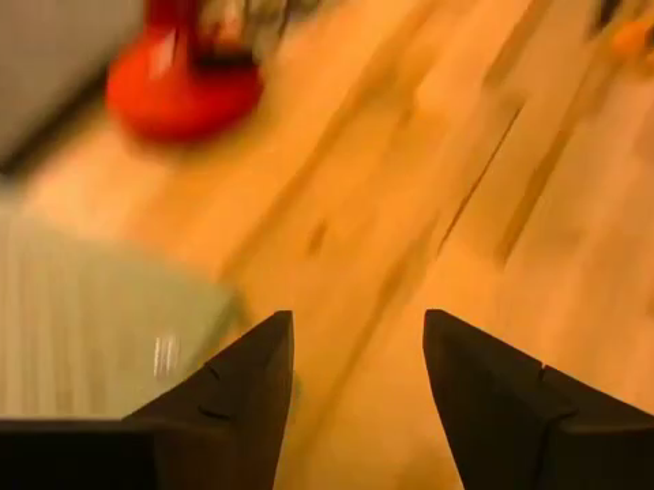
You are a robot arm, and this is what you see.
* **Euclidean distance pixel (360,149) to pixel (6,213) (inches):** 10.1
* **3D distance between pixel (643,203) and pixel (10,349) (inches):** 15.2
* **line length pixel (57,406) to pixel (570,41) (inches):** 18.5
